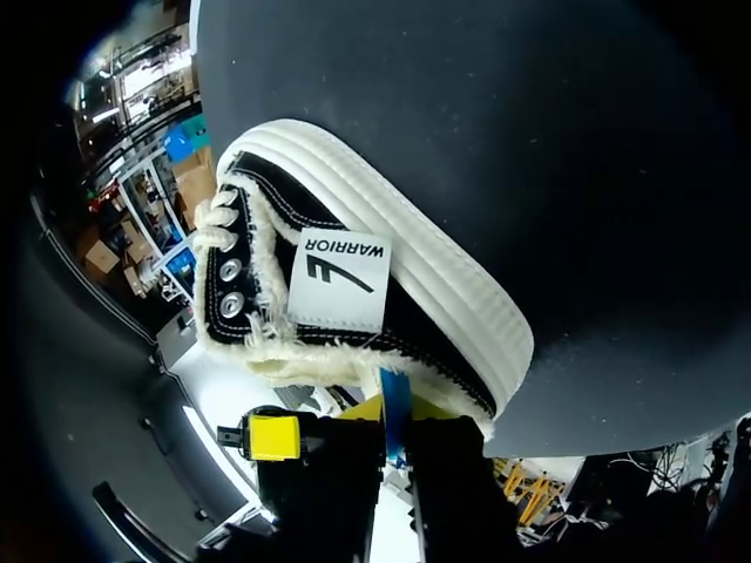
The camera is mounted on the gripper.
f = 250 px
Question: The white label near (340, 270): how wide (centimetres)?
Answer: 3.5 cm.

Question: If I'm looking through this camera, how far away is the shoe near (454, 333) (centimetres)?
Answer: 9.1 cm.

